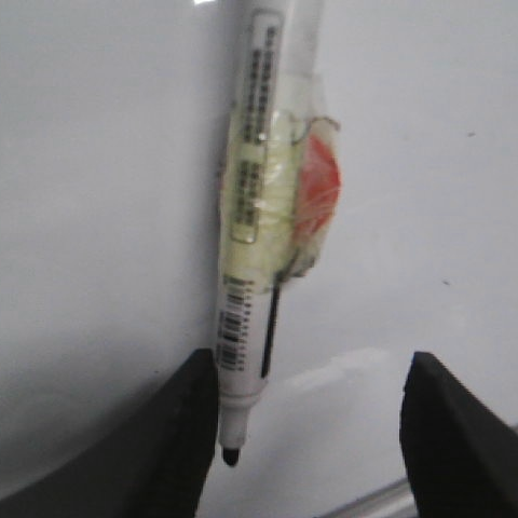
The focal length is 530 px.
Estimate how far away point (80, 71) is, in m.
0.111
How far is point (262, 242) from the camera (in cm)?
11.3
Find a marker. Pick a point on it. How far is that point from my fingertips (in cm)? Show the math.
Where the fingertips would meet: pixel (310, 388), depth ≈ 11.6 cm
Marker: pixel (272, 110), depth ≈ 10.4 cm
Forward = object depth - fingertip depth = 10.4 - 11.6 = -1.2 cm
Right of the fingertips ≈ -0.7 cm
Down from the fingertips ≈ -5.8 cm
Distance = √(forward² + right² + down²) = √((-1.2)² + (-0.7)² + (-5.8)²) = 6.0 cm
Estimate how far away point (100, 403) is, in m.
0.142
